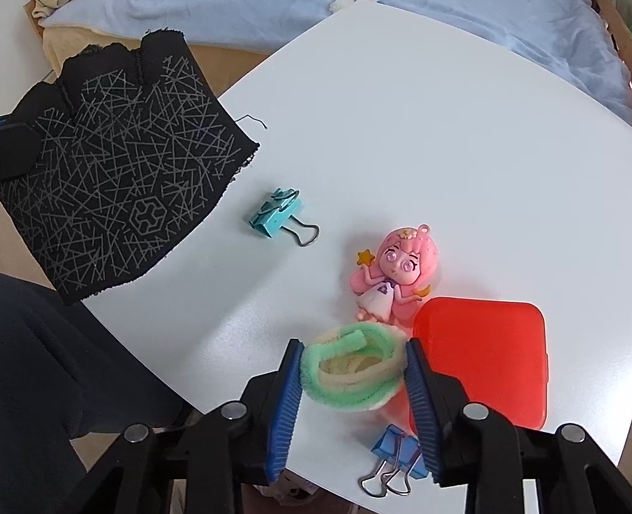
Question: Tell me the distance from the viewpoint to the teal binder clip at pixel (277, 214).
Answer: about 16.3 centimeters

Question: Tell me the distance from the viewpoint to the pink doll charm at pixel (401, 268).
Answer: about 13.9 centimeters

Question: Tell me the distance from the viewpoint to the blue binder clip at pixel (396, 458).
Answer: about 11.7 centimeters

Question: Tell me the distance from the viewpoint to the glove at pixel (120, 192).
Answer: about 10.2 centimeters

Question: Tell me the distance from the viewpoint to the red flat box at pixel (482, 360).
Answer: about 11.7 centimeters

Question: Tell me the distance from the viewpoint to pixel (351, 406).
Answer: about 10.8 centimeters

